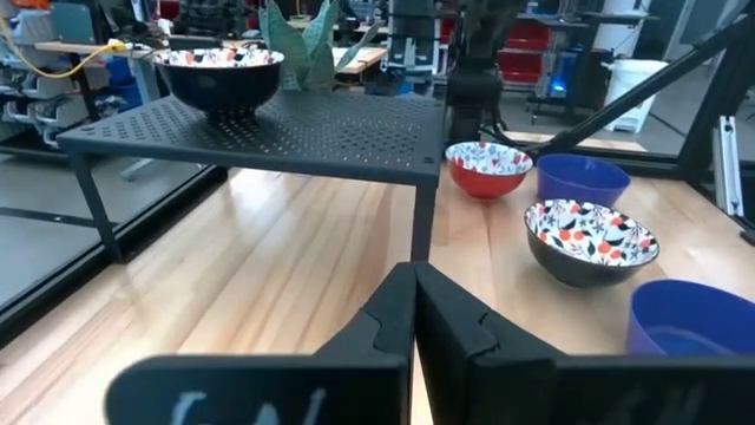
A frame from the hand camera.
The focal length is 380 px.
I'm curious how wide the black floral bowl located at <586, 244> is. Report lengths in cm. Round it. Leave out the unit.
12
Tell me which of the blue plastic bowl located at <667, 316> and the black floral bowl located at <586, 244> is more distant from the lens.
black floral bowl
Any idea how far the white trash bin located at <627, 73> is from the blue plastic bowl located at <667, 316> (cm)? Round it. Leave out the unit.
356
